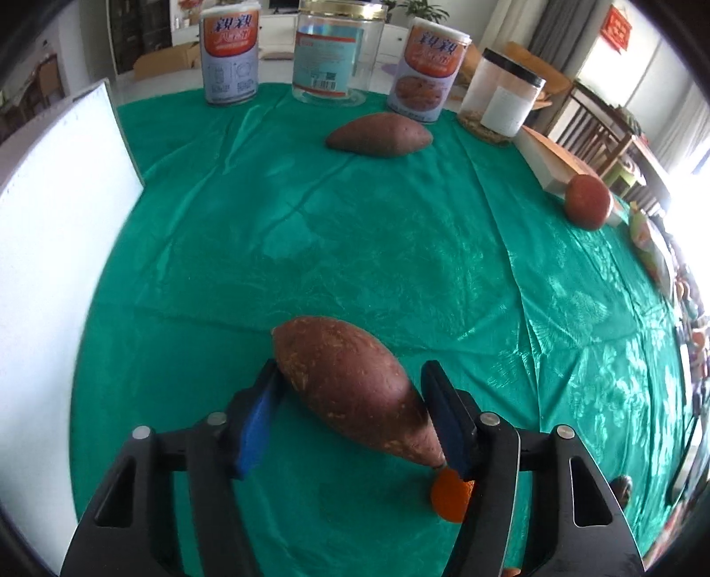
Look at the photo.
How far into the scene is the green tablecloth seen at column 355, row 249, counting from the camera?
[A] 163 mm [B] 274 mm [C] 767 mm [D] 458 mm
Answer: A
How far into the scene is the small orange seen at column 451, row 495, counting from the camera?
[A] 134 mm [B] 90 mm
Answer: B
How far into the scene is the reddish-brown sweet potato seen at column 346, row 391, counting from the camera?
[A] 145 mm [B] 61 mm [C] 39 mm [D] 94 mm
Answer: D
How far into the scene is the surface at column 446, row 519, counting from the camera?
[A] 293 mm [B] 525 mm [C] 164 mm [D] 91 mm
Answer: D
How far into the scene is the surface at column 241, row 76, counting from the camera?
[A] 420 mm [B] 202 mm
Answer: B
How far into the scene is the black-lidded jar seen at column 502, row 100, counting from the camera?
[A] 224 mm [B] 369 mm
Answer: A
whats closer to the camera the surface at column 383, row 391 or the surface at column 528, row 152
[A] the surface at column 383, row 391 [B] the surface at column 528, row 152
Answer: A
